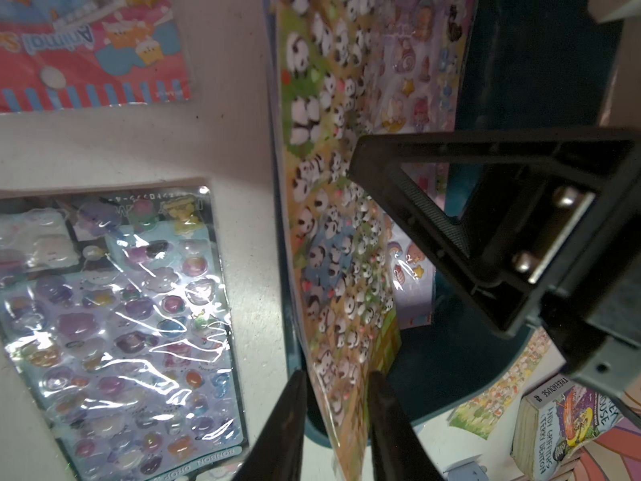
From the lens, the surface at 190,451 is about 18.7 centimeters away.
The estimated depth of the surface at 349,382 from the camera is 12.3 centimeters.
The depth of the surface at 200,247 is 14.7 centimeters.
